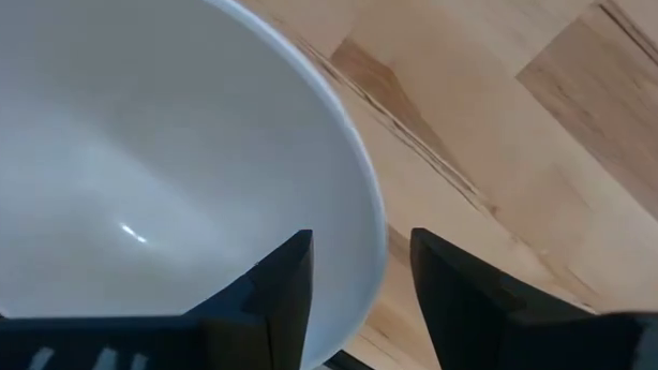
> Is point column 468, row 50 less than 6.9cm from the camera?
Nope
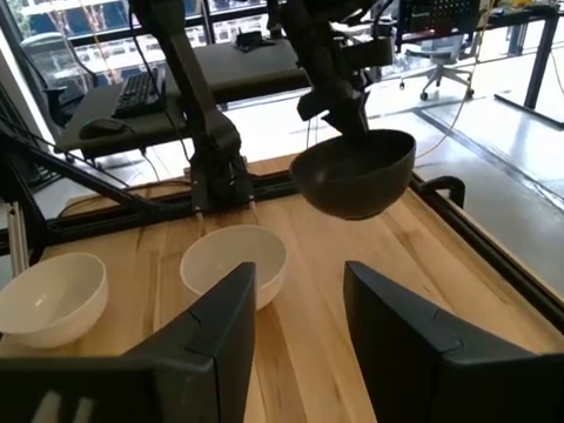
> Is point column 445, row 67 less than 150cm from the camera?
Nope
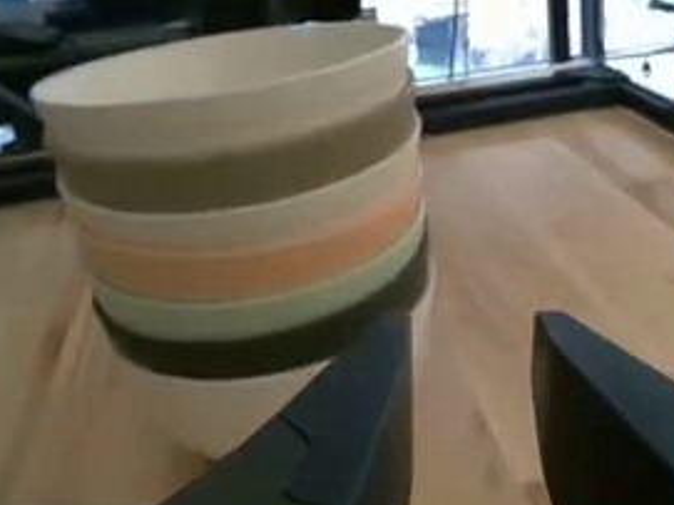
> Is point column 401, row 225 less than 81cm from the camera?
Yep
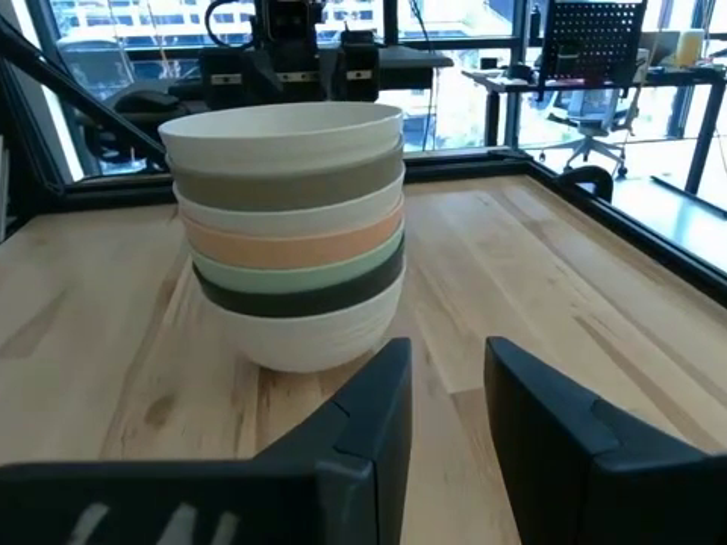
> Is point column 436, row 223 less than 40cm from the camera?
Nope
